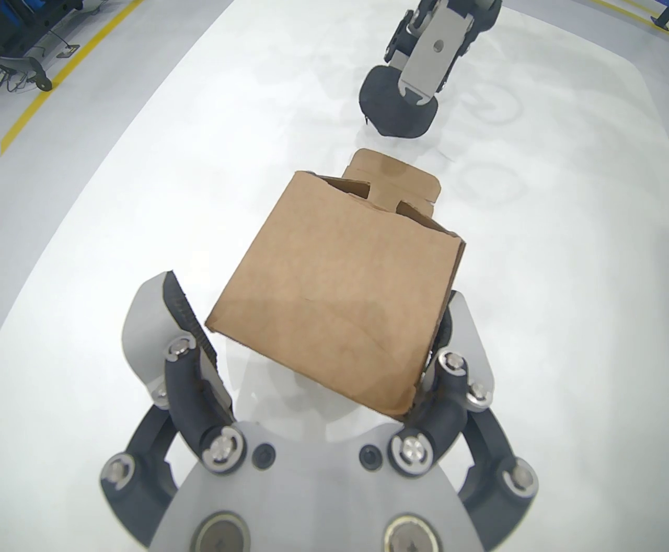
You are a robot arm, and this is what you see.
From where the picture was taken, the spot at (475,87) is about 25.4 centimeters away.
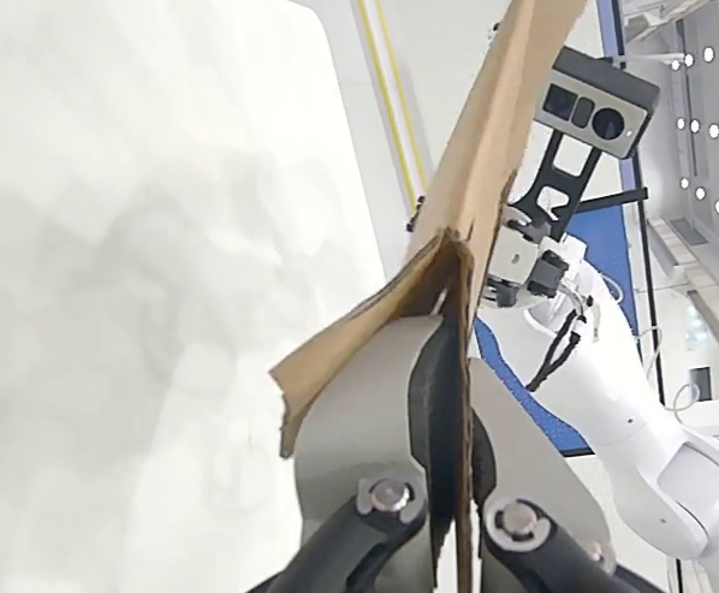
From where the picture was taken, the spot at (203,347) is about 36.4 centimeters away.
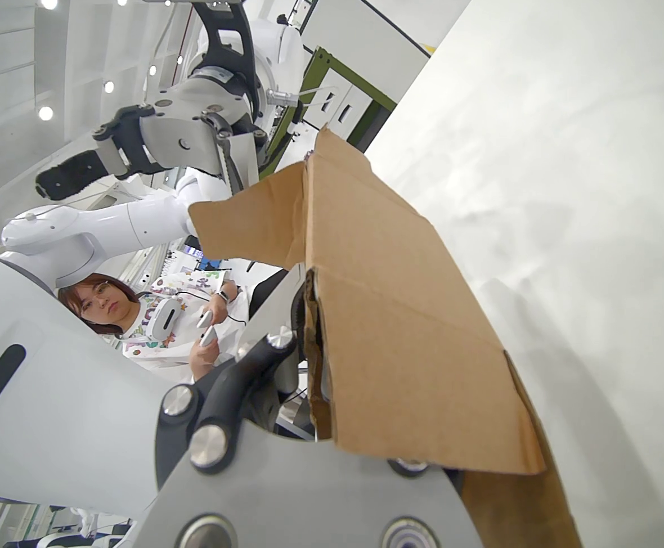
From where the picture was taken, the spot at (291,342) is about 8.2 centimeters away.
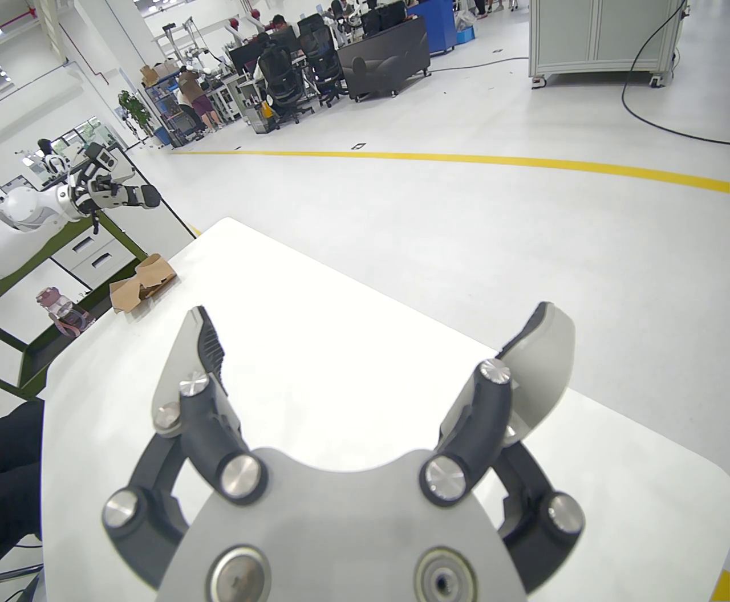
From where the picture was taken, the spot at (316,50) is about 289.6 centimeters away.
